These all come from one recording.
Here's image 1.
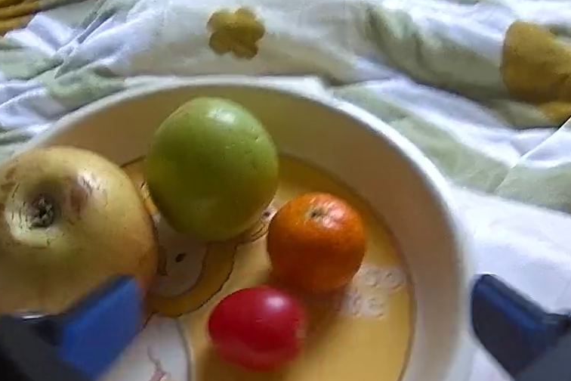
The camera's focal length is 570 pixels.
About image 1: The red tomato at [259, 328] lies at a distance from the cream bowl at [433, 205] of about 79 millimeters.
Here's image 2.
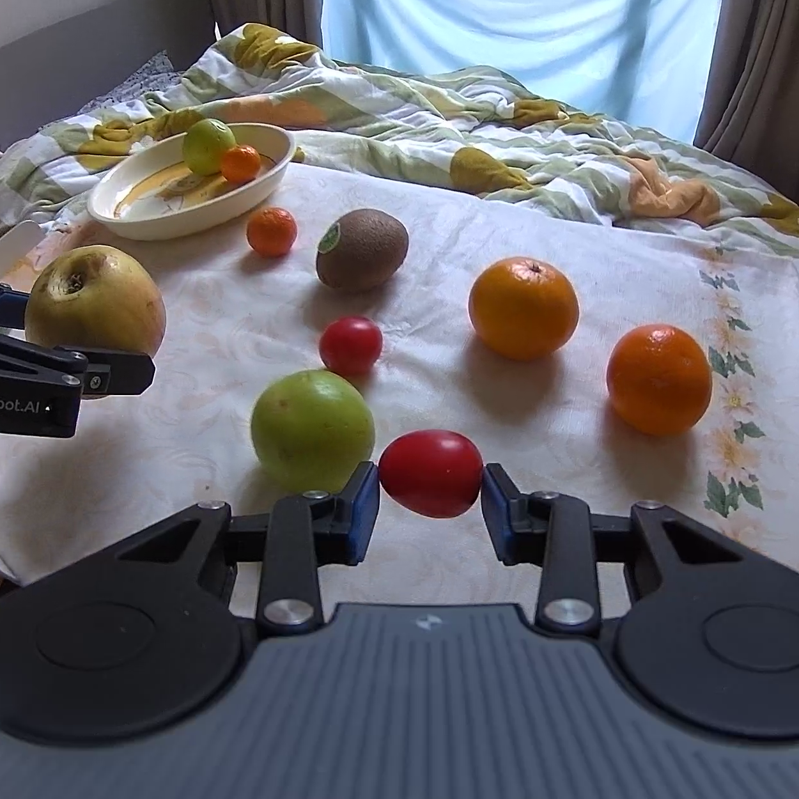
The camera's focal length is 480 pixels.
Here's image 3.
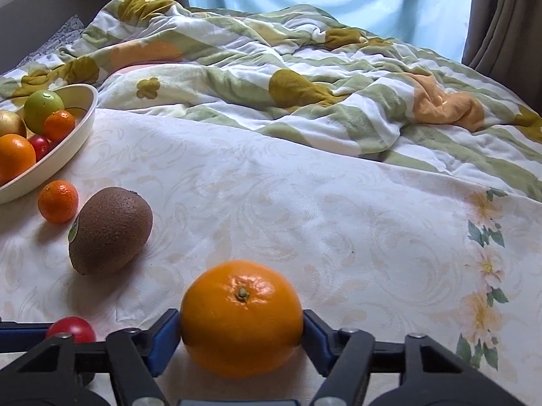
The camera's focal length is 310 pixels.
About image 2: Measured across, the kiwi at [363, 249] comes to 47 millimeters.
